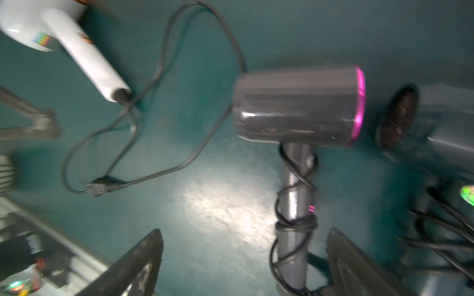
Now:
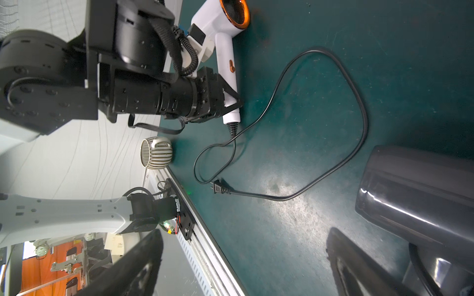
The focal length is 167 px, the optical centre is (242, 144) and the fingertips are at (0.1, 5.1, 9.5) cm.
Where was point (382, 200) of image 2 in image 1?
[253, 113]
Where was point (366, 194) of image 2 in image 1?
[240, 115]
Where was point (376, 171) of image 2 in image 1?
[244, 92]
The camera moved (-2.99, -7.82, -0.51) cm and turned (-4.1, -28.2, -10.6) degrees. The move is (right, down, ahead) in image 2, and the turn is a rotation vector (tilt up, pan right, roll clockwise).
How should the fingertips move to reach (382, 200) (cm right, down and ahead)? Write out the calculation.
Same point in image 1: (253, 113)
Lens distortion: small
Without the rotation = (253, 113) rotated by (4.1, 28.2, 10.6) degrees = (355, 105)
Parallax in y = 105 - 200 = -95 px
Pixels from centre = 105 - 144 = -39 px
Depth = (focal length * move down - pixels from centre * move ahead) / parallax = (167 * (-7.82) - (-39) * (-0.51)) / (-95) = (-1305.94 - 19.89) / (-95) = -1325.83 / (-95) = 14.0 cm
Right of the camera ~ 11.7 cm
Down from the camera ~ 4.4 cm
From the fingertips = (right, down, depth) - fingertips = (11.7, 4.4, 14.0) - (0.1, 5.1, 9.5) = (11.6, -0.7, 4.5) cm
Is that point where the fingertips would close? no
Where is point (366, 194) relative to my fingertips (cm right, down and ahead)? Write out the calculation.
Same point in image 1: (240, 115)
Lens distortion: small
Without the rotation = (240, 115) rotated by (4.1, 28.2, 10.6) degrees = (337, 106)
Parallax in y = 106 - 194 = -88 px
Pixels from centre = 106 - 144 = -38 px
Depth = (focal length * move down - pixels from centre * move ahead) / parallax = (167 * (-7.82) - (-38) * (-0.51)) / (-88) = (-1305.94 - 19.38) / (-88) = -1325.32 / (-88) = 15.1 cm
Right of the camera ~ 11.2 cm
Down from the camera ~ 4.3 cm
From the fingertips = (right, down, depth) - fingertips = (11.2, 4.3, 15.1) - (0.1, 5.1, 9.5) = (11.1, -0.8, 5.6) cm
Is that point where the fingertips would close? no
